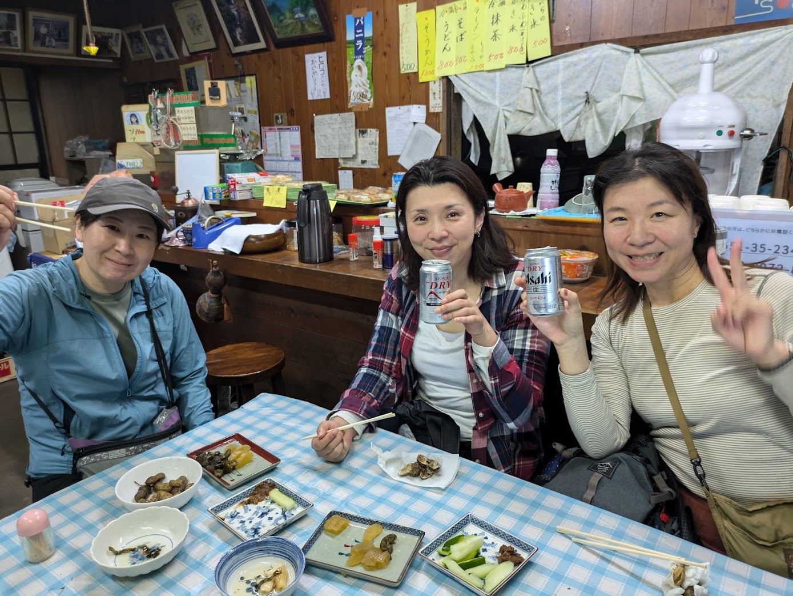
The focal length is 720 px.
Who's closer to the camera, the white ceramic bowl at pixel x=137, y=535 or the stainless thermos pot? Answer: The white ceramic bowl is nearer.
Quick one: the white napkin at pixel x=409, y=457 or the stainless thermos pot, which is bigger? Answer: The stainless thermos pot, I'd say.
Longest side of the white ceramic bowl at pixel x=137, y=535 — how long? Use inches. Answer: I'd guess 5.9 inches.
